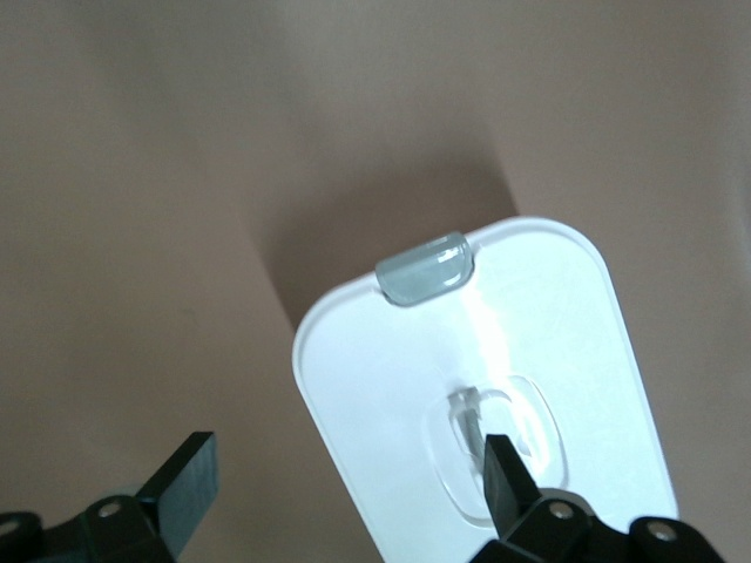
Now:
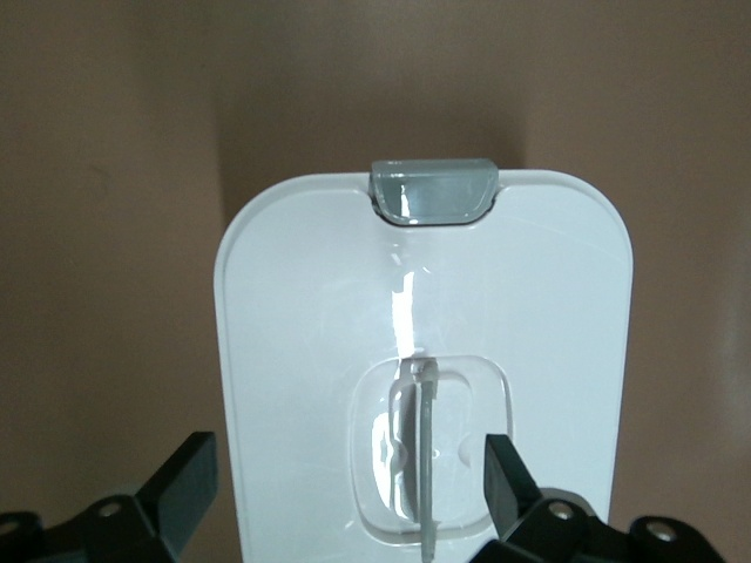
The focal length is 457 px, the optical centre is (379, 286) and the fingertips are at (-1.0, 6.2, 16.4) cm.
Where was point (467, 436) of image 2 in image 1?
[520, 434]
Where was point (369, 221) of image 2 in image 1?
[387, 310]
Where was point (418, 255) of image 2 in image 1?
[432, 320]
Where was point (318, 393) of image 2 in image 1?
[396, 435]
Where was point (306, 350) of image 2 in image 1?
[377, 410]
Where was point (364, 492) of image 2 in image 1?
[456, 494]
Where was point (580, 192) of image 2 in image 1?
[539, 231]
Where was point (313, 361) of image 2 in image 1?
[385, 417]
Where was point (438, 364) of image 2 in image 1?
[478, 389]
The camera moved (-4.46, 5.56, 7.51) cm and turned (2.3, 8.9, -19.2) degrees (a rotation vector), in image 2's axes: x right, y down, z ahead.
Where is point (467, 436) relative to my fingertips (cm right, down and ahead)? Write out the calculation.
Same point in image 1: (520, 434)
Lens distortion: small
With the camera's turn undone = (520, 434) rotated by (-2.3, -8.9, 19.2) degrees = (390, 476)
Shift in x = 390 - 467 = -77 px
Pixels from centre = 390 - 379 = 11 px
Depth = (focal length * move right - pixels from centre * move ahead) / shift = (457 * (-4.46) - 11 * 7.51) / (-77) = (-2038.22 - 82.61) / (-77) = -2120.83 / (-77) = 27.5 cm
Right of the camera = (x - centre x) * depth / focal length = (467 - 379) * 27.5 / 457 = 5.3 cm
Down from the camera = (y - centre y) * depth / focal length = (436 - 286) * 27.5 / 457 = 9.0 cm
From the fingertips = (right, down, depth) - fingertips = (5.3, 9.0, 27.5) - (-1.0, 6.2, 16.4) = (6.3, 2.8, 11.1) cm
Would the fingertips close on that exact spot? no
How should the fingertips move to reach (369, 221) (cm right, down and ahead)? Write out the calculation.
Same point in image 1: (387, 310)
Lens distortion: small
With the camera's turn undone = (387, 310) rotated by (-2.3, -8.9, 19.2) degrees = (305, 318)
Shift in y = 318 - 221 = 97 px
Pixels from centre = 318 - 286 = 32 px
Depth = (focal length * move down - pixels from centre * move ahead) / shift = (457 * 5.56 - 32 * 7.51) / 97 = (2540.92 - 240.32) / 97 = 2300.6 / 97 = 23.7 cm
Right of the camera = (x - centre x) * depth / focal length = (369 - 379) * 23.7 / 457 = -0.5 cm
Down from the camera = (y - centre y) * depth / focal length = (221 - 286) * 23.7 / 457 = -3.4 cm
From the fingertips = (right, down, depth) - fingertips = (-0.5, -3.4, 23.7) - (-1.0, 6.2, 16.4) = (0.5, -9.6, 7.3) cm
Would the fingertips close on that exact spot? no
